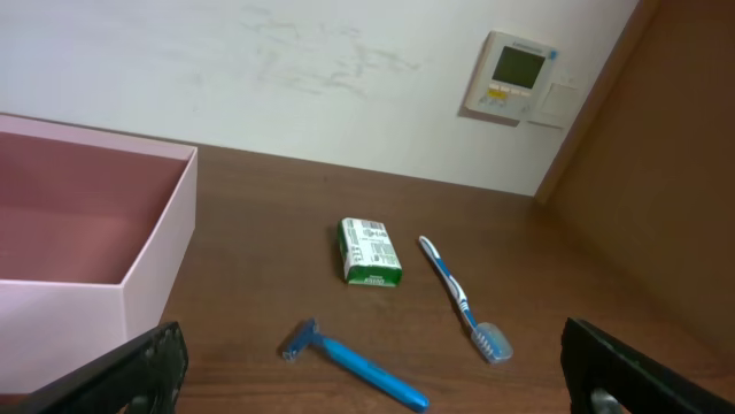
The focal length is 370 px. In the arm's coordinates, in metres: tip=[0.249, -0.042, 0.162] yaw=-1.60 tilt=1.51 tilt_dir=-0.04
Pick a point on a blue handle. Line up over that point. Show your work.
Blue handle: at (363, 372)
Spot straight below the gripper: below the picture
Offset right in the picture ≈ 0.040 m
Offset up in the picture ≈ 0.123 m
Picture right, in the arm's axes = (cos(yaw), sin(yaw)) = (cos(-1.60), sin(-1.60)) = (-0.029, -1.000)
Picture up, in the arm's axes = (-sin(yaw), cos(yaw)) = (1.000, -0.029)
Move = offset right × picture right + offset up × picture up = 0.040 × (-0.029, -1.000) + 0.123 × (1.000, -0.029) = (0.122, -0.044) m
Target = tip + move = (0.249, -0.042) + (0.122, -0.044) = (0.371, -0.086) m
Length of the move = √(0.122² + (-0.044)²) = 0.130 m
Already lined up (within 0.02 m)? 0.130 ≥ 0.02, so no
